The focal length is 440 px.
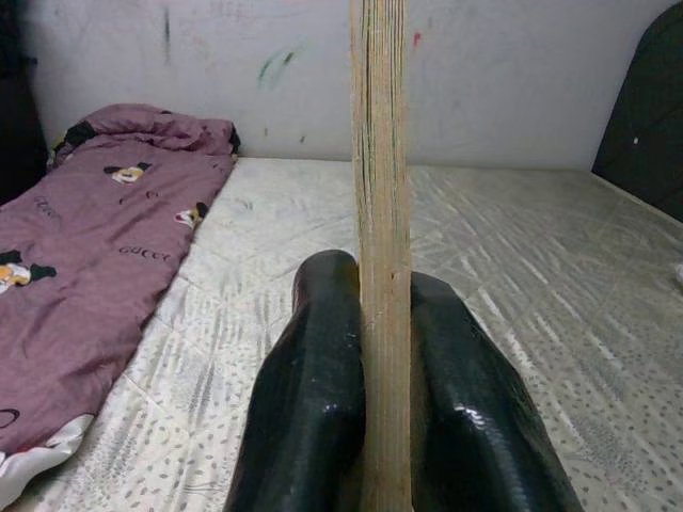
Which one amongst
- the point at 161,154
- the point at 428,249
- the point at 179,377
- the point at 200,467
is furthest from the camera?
the point at 161,154

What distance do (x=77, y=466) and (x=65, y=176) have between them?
86.3 cm

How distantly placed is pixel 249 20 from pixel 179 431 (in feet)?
3.832

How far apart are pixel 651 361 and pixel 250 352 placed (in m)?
0.641

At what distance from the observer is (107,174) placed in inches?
44.69

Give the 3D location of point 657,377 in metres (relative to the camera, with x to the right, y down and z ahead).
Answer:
(0.488, 0.192, 0.665)

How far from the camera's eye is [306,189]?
1221 millimetres

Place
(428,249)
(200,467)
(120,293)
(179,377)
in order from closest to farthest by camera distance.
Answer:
(200,467), (179,377), (120,293), (428,249)

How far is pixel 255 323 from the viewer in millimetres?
707

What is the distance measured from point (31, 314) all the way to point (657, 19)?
5.839 feet

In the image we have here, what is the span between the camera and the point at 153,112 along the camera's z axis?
1309mm

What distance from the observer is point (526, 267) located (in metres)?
0.930

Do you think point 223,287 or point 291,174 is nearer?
point 223,287

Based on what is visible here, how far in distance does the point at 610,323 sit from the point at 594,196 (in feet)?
2.363

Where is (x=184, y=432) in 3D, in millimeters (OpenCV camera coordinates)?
(-192, 218, 525)

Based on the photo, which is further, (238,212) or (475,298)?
(238,212)

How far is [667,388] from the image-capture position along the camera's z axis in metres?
0.643

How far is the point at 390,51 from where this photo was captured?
0.079 metres

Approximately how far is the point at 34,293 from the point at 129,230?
0.225m

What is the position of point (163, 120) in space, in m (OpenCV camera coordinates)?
(-0.534, -0.399, 1.299)

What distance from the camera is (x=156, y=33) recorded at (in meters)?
1.260

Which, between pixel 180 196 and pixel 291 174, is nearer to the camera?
pixel 180 196

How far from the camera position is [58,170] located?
1.152 meters
